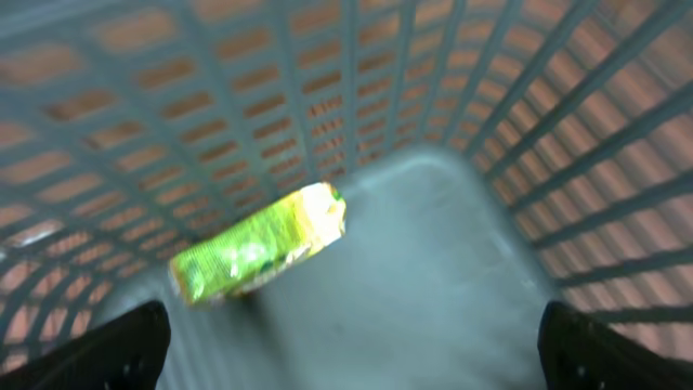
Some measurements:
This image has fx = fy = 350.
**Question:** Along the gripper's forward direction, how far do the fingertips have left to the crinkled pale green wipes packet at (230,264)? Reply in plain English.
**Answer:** Something like 5.2 in.

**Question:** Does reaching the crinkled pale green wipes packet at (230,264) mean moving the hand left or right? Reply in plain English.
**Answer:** I'm going with left.

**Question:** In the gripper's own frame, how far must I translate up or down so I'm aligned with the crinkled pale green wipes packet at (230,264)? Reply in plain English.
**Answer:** Move the gripper 3.2 in down.

